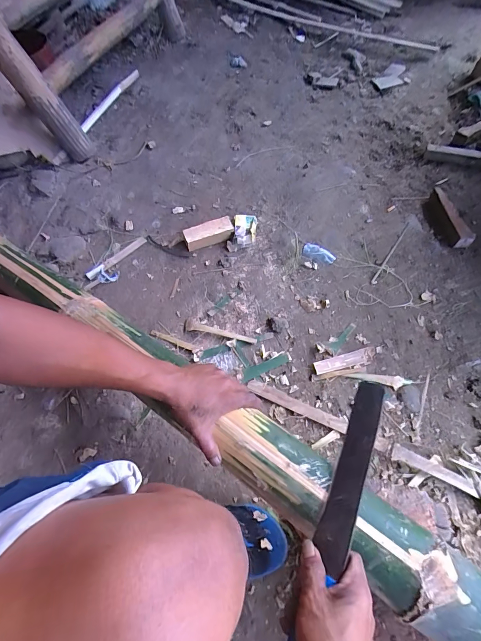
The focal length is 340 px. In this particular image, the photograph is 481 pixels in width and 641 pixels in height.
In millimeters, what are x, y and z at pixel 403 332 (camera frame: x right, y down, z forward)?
(383, 27, 793)

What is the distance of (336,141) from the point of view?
1267mm

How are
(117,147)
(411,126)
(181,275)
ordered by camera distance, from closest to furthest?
(181,275)
(117,147)
(411,126)

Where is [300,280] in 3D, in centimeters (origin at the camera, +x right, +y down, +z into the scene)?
(15.2, -10.3, 86.1)

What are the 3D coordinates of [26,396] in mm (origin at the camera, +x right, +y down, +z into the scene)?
(-439, 155, 691)

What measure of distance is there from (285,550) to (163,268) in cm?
65.6

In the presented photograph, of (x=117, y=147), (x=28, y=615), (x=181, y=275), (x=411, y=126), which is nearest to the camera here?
(x=28, y=615)

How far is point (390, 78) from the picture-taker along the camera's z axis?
5.364ft

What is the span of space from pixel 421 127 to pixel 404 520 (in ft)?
4.82

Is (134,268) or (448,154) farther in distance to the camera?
(448,154)

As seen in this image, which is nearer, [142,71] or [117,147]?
[117,147]

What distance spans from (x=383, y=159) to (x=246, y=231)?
0.69 m

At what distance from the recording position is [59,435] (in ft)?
2.18

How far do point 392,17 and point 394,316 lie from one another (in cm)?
231.0

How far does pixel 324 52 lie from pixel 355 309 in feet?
5.66

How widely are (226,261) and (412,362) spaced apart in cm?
50.1

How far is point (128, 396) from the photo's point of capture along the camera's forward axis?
0.70 meters

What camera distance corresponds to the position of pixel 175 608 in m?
0.17

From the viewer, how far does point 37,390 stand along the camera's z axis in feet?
2.28

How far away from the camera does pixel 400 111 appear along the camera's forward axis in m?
1.43

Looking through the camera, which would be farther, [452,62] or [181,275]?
[452,62]

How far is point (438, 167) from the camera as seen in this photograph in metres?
1.17

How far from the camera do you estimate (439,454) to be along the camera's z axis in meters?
0.64
